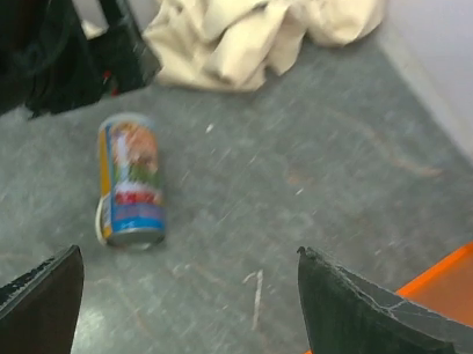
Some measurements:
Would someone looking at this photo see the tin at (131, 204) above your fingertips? yes
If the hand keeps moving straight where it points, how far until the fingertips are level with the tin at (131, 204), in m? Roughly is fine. 0.22
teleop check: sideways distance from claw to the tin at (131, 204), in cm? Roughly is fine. 6 to the left
